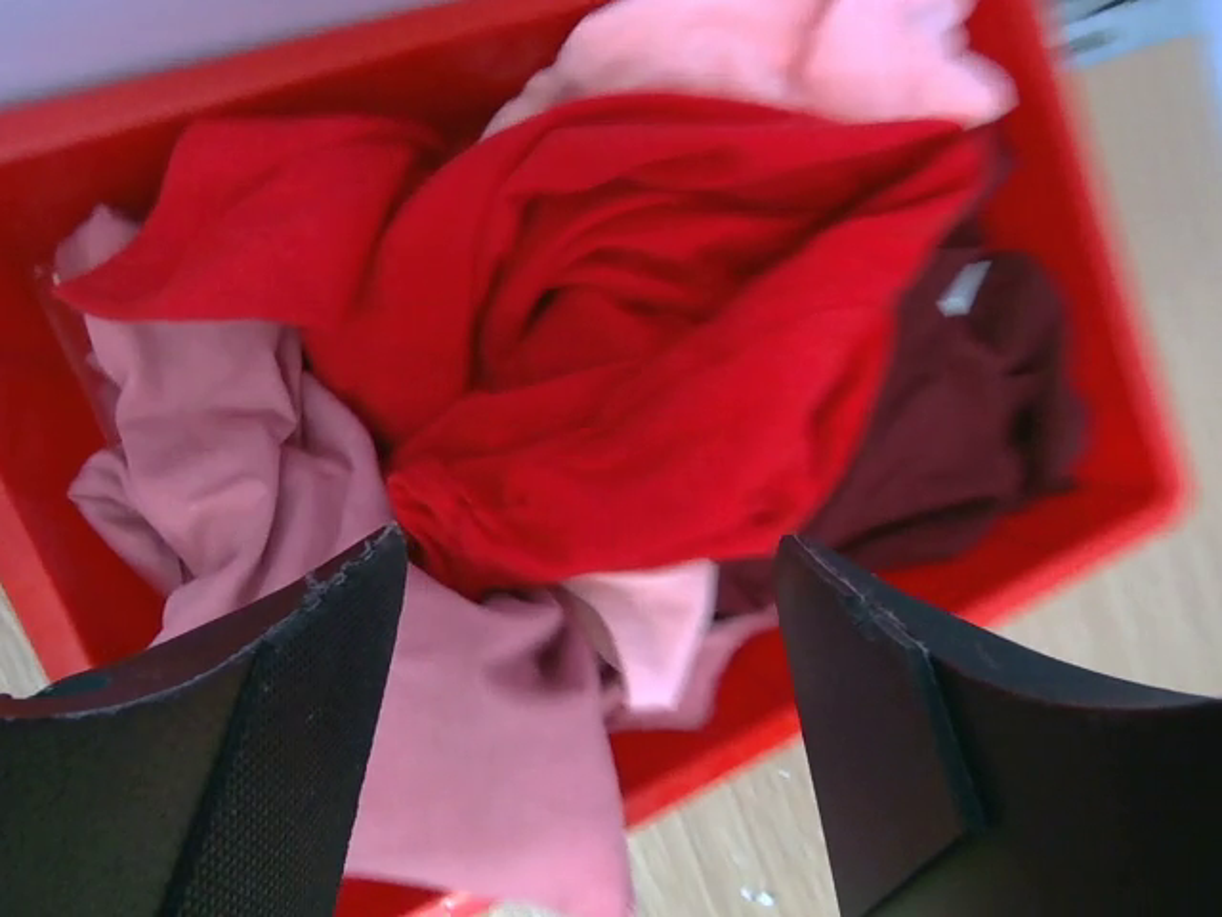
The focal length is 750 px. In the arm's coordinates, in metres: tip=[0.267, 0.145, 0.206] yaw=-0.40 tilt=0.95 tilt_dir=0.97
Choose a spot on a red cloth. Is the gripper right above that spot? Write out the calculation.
Red cloth: pixel (608, 335)
Going straight down, the gripper lands at: (522, 533)
Offset right in the image ≈ 0.027 m
Offset up in the image ≈ 0.064 m
Image right, in the arm's axes = (cos(yaw), sin(yaw)) = (cos(-0.40), sin(-0.40)) = (0.921, -0.389)
Image up, in the arm's axes = (-sin(yaw), cos(yaw)) = (0.389, 0.921)
Move = offset right · image right + offset up · image up = 0.027 · (0.921, -0.389) + 0.064 · (0.389, 0.921) = (0.050, 0.048) m
New position = tip + move = (0.267, 0.145) + (0.050, 0.048) = (0.317, 0.193) m
Length of the move = √(0.050² + 0.048²) = 0.069 m
Lined up (within 0.02 m)? 0.069 ≥ 0.02, so no
